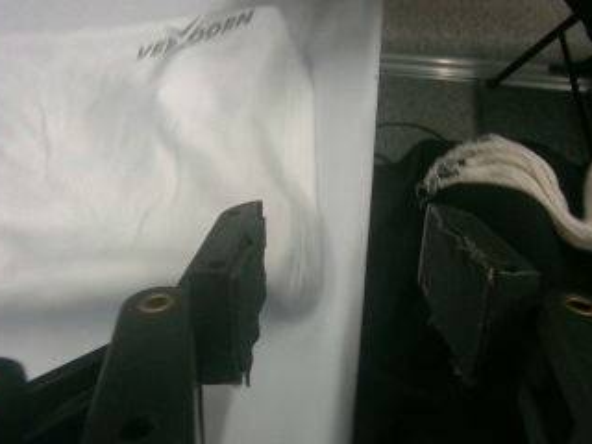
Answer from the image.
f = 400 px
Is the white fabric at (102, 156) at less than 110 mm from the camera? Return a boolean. false
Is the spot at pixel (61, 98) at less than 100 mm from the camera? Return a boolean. false
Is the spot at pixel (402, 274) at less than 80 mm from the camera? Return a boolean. false
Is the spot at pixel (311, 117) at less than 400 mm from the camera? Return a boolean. true
